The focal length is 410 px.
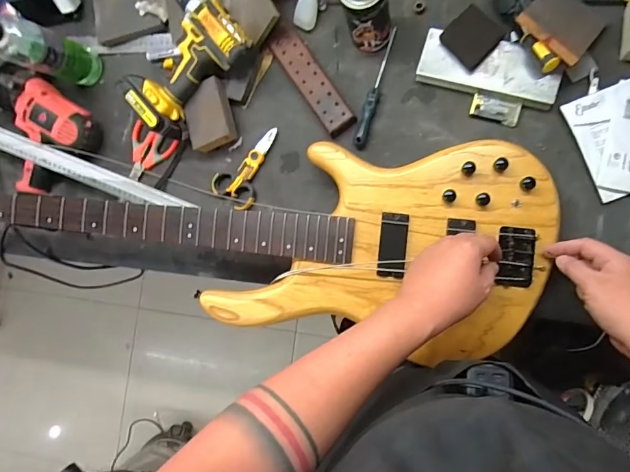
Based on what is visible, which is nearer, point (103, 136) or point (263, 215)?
point (263, 215)

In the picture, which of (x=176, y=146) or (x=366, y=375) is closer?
(x=366, y=375)

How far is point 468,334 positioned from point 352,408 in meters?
0.244

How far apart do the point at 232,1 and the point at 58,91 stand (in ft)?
1.152

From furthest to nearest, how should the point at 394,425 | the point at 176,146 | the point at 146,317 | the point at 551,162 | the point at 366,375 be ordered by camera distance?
the point at 146,317 > the point at 176,146 > the point at 551,162 > the point at 366,375 > the point at 394,425

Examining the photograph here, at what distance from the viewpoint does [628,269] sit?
1.429ft

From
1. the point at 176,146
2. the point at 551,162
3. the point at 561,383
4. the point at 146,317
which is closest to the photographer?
the point at 551,162

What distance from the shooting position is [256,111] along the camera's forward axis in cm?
70.5

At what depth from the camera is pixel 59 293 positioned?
1.598 m

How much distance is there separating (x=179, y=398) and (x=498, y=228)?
54.77 inches

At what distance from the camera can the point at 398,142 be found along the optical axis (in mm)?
643

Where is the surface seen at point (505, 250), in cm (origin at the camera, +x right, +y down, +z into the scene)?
(25.9, 1.9, 54.1)

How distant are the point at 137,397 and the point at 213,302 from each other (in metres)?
1.200

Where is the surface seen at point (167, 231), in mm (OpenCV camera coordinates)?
(-214, -6, 624)

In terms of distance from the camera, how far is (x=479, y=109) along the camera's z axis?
603 mm

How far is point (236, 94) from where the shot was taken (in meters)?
0.687

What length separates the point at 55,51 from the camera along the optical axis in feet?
2.197

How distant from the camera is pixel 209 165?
2.355 ft

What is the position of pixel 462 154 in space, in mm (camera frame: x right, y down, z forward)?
(205, -112, 558)

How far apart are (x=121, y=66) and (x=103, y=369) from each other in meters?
1.272

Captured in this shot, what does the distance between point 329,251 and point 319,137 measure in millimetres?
192

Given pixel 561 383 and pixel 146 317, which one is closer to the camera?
pixel 561 383

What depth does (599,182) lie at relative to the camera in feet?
1.809
